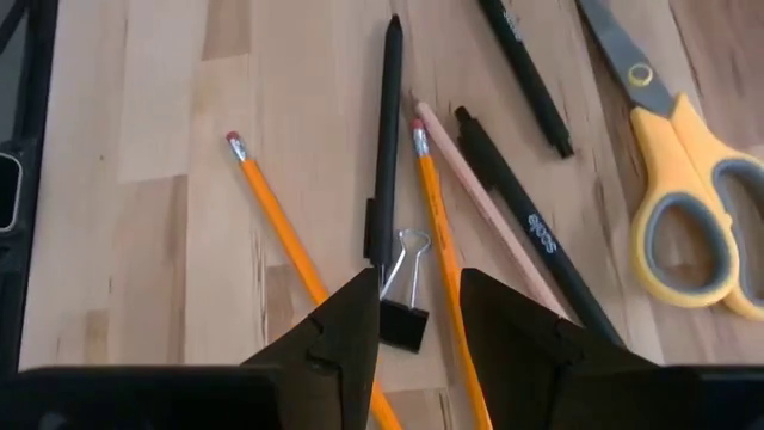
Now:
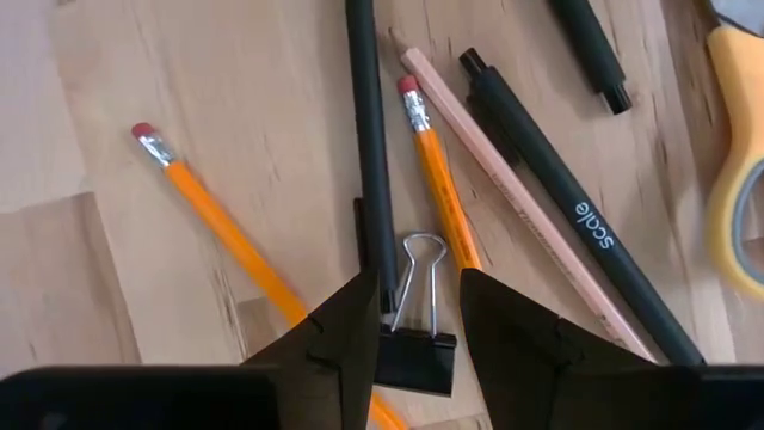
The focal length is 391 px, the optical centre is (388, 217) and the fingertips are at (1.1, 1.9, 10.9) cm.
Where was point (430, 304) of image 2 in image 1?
[412, 284]
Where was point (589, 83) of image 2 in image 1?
[545, 138]
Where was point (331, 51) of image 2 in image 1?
[368, 99]
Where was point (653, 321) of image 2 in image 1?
[588, 316]
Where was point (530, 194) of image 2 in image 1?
[497, 209]
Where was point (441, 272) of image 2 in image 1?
[423, 259]
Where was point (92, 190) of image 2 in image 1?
[187, 173]
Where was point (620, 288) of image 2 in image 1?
[562, 287]
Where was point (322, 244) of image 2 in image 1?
[340, 229]
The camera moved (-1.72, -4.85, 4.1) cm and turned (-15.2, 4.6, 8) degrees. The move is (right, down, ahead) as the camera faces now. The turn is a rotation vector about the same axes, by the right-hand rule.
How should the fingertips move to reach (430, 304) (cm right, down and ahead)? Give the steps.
Same point in image 1: (412, 284)
Lens distortion: small
Corrected for the turn = (412, 284) rotated by (15.2, -4.6, -8) degrees = (382, 178)
Shift in y = 178 − 304 = -126 px
Pixels from centre = 178 − 217 = -39 px
Depth = (focal length × move down − pixels from centre × move ahead) / shift = (391 × (-4.85) − (-39) × 4.1) / (-126) = (-1896.35 − (-159.9)) / (-126) = -1736.45 / (-126) = 13.8 cm
Right of the camera = (x − centre x) × depth / focal length = (430 − 388) × 13.8 / 391 = 1.5 cm
Down from the camera = (y − centre y) × depth / focal length = (304 − 217) × 13.8 / 391 = 3.1 cm
From the fingertips = (right, down, depth) − fingertips = (1.5, 3.1, 13.8) − (1.1, 1.9, 10.9) = (0.4, 1.2, 2.9) cm
Between the fingers? no
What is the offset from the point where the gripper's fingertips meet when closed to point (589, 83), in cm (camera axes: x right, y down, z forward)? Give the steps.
Same point in image 1: (545, 138)
Lens distortion: small
Corrected for the turn = (545, 138) rotated by (15.2, -4.6, -8) degrees = (503, 4)
Shift in x = 503 − 589 = -86 px
Pixels from centre = 503 − 388 = 115 px
Depth = (focal length × move right − pixels from centre × move ahead) / shift = (391 × (-1.72) − 115 × 4.1) / (-86) = (-672.52 − 471.5) / (-86) = -1144.02 / (-86) = 13.3 cm
Right of the camera = (x − centre x) × depth / focal length = (589 − 388) × 13.3 / 391 = 6.8 cm
Down from the camera = (y − centre y) × depth / focal length = (83 − 217) × 13.3 / 391 = -4.6 cm
From the fingertips = (right, down, depth) − fingertips = (6.8, -4.6, 13.3) − (1.1, 1.9, 10.9) = (5.7, -6.5, 2.4) cm
Between the fingers? no
